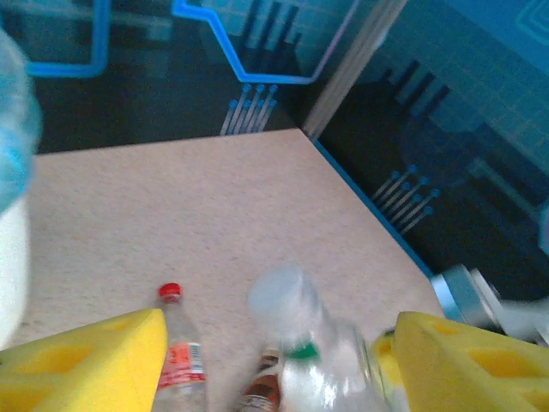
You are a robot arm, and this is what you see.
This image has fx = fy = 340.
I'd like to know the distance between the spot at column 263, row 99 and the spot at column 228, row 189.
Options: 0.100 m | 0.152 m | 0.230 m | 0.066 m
0.230 m
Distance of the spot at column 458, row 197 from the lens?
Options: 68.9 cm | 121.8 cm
68.9 cm
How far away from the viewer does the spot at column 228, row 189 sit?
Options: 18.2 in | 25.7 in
25.7 in
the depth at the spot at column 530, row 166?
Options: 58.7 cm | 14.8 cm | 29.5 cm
58.7 cm
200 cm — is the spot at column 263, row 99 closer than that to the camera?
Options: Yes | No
Yes
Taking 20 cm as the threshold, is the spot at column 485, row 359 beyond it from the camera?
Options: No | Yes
No
